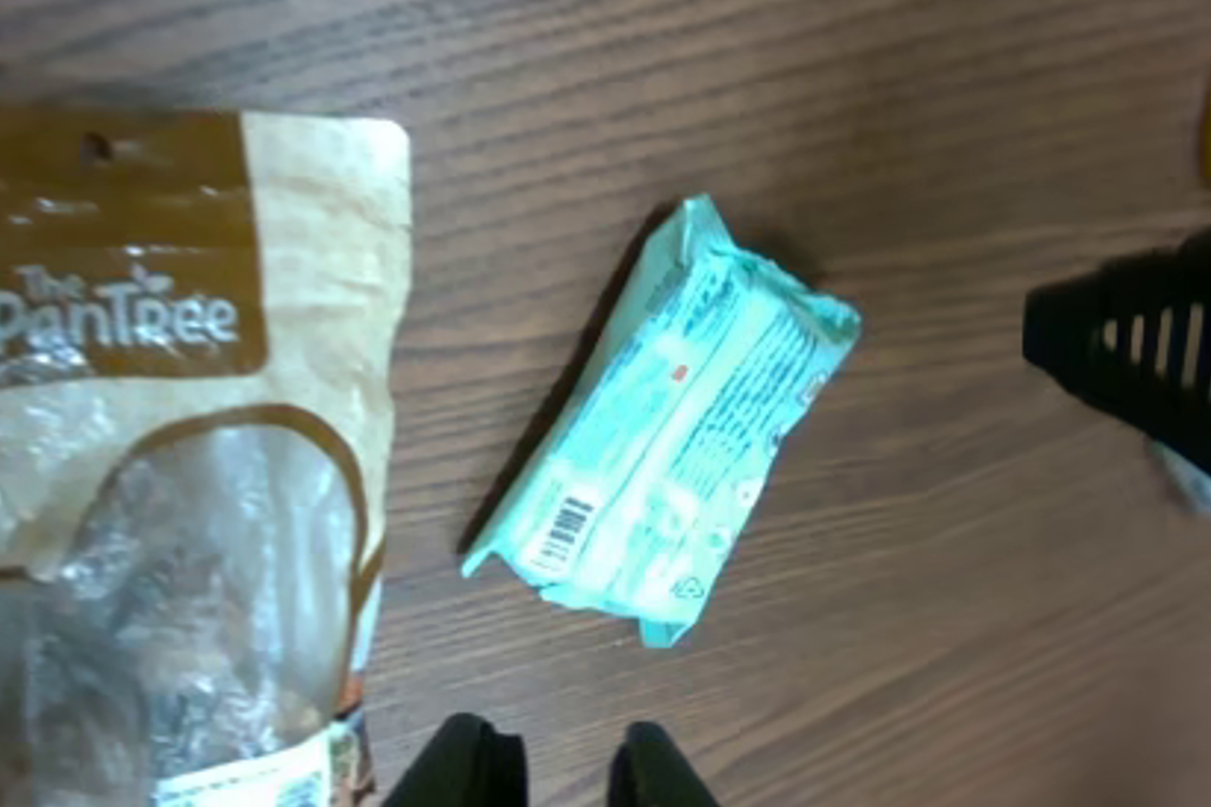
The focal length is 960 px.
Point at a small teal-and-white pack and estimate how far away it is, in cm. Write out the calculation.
Position in the image: (614, 528)
Edge pixels: (572, 604), (768, 262)
Apparent span = sqrt((768 - 572)^2 + (604 - 262)^2) = 394 px
True span: about 12.0 cm
Distance = focal length * true span / apparent span = 960 * 12.0 / 394 = 29.2 cm
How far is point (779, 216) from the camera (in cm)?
30.4
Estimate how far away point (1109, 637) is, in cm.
41.3
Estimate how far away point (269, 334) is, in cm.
23.2
